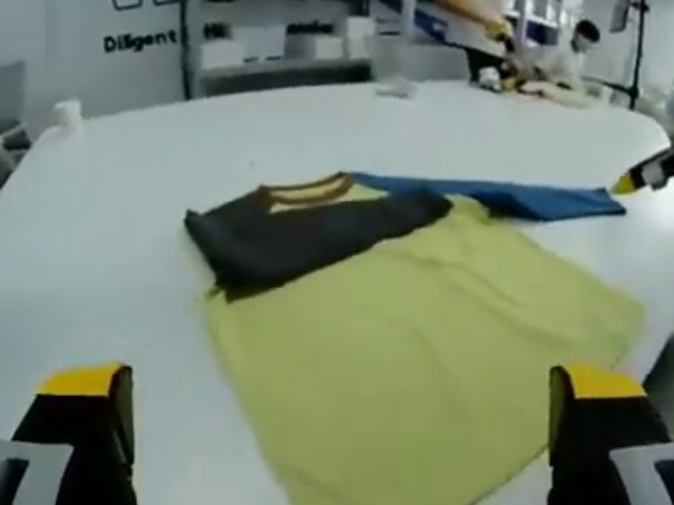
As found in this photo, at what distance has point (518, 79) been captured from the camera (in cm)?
135.2

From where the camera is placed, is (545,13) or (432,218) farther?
(545,13)

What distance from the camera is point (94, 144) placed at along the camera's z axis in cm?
68.8

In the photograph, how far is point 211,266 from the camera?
363 millimetres

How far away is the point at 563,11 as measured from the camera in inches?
125.79

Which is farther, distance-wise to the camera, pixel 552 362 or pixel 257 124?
pixel 257 124

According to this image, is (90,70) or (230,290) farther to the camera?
(90,70)

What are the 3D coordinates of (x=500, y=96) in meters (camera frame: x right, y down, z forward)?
(0.611, -0.566, 1.239)

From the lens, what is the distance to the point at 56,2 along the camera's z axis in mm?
1565

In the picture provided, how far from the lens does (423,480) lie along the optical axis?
0.645 feet

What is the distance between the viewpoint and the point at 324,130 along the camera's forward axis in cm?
76.3

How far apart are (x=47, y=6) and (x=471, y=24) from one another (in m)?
2.58

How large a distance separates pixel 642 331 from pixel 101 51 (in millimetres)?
2871

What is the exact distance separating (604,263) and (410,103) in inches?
30.66

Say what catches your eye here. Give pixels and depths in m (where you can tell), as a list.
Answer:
- blue sleeve [522,198]
- white table [108,256]: 0.372 m
- dark sleeve [306,229]: 0.423 m

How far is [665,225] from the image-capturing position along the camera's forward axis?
444 millimetres

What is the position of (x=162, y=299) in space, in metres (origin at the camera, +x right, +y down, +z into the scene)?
(-0.159, 0.047, 0.324)

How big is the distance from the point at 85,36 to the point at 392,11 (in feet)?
8.24
